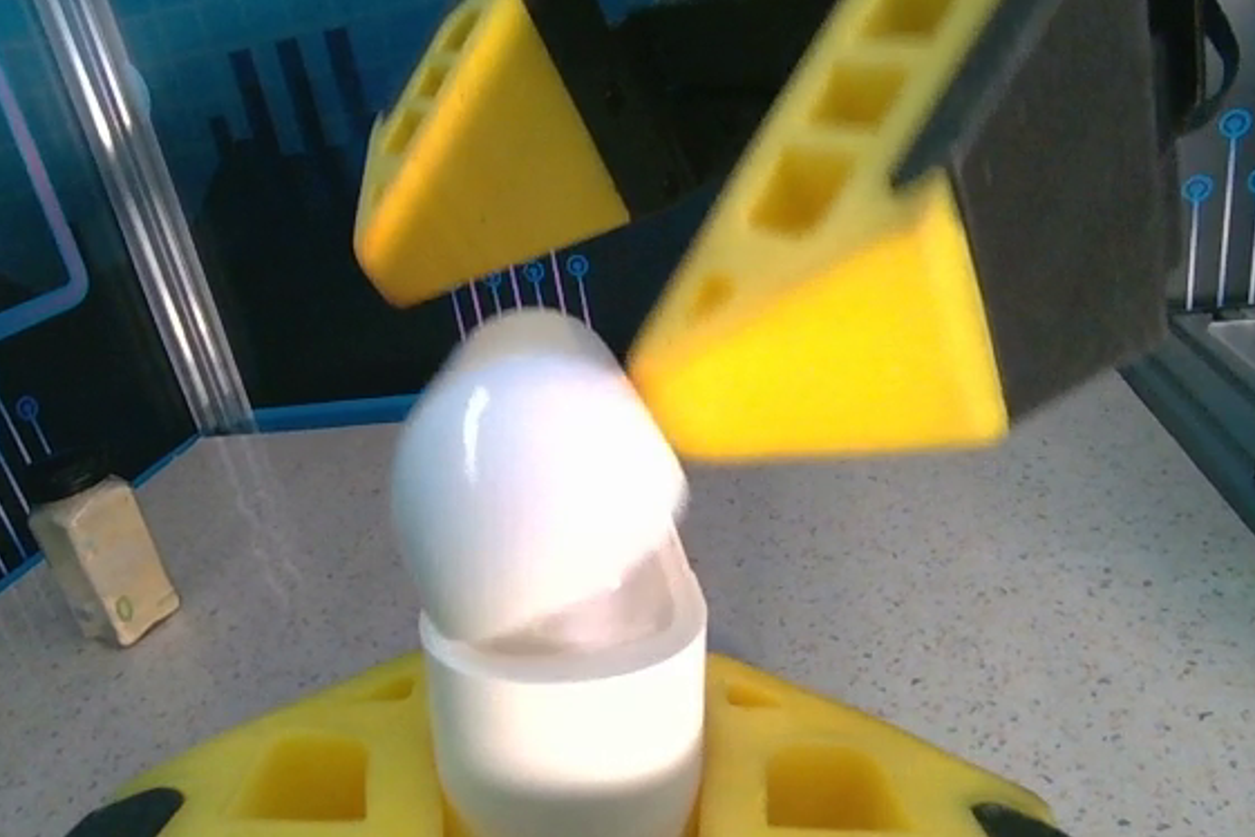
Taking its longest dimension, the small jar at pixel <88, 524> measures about 11 cm.
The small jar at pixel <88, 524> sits 45 cm from the camera.
